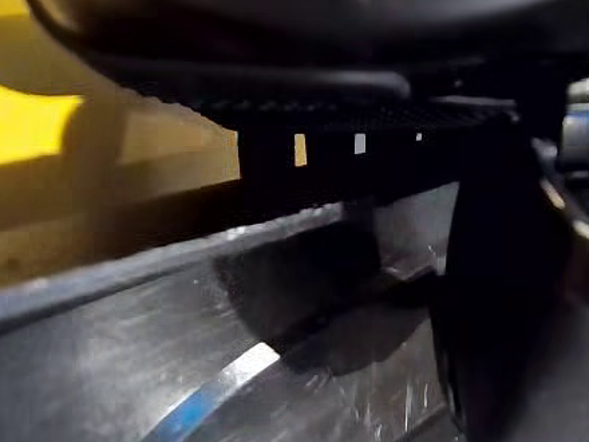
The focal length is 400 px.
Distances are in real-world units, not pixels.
The spot at pixel column 568, row 298 lies at a distance from the spot at pixel column 28, row 406 of about 3in.
Along the camera's viewing axis, the spot at pixel column 28, row 406 is 3in out.
By my estimate, the spot at pixel column 570, row 390 is 2in from the camera.
The distance from the spot at pixel column 275, row 82 to the spot at pixel column 22, row 441 is 3in.
Looking through the camera, the spot at pixel column 125, row 377 is about 3in away.
